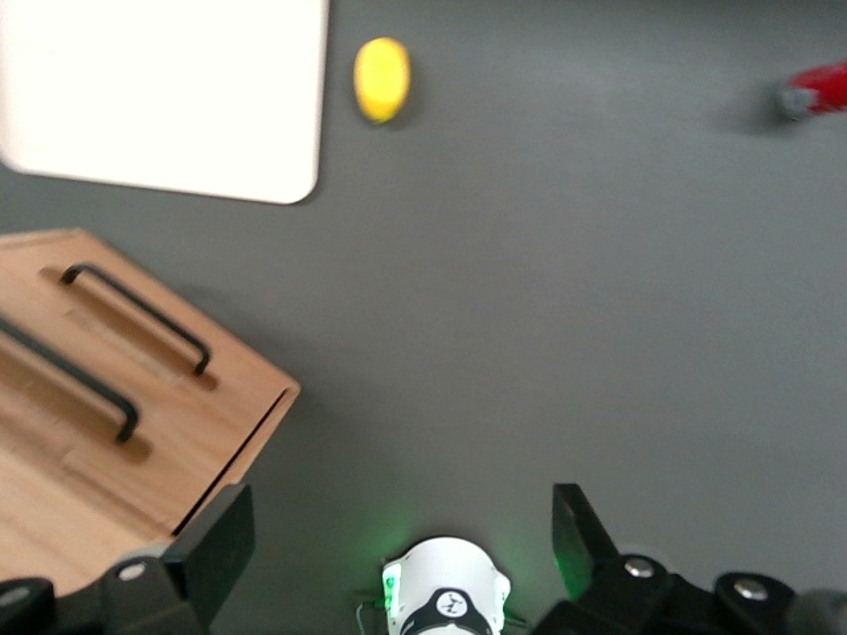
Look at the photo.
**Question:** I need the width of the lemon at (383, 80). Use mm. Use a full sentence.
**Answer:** A gripper closing on the lemon at (383, 80) needs an opening of about 62 millimeters.

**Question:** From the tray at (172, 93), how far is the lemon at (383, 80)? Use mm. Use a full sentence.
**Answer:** From the tray at (172, 93) to the lemon at (383, 80) it is 253 millimeters.

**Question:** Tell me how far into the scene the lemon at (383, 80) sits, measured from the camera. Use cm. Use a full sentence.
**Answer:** The distance between the lens and the lemon at (383, 80) is 54.7 centimeters.

